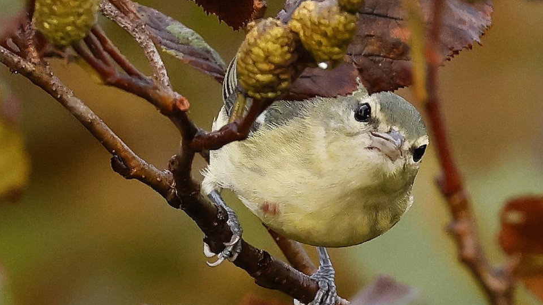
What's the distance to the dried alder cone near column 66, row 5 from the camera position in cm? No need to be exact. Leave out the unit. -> 27
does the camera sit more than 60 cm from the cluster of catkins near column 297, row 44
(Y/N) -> N
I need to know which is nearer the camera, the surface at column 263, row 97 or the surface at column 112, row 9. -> surface at column 263, row 97
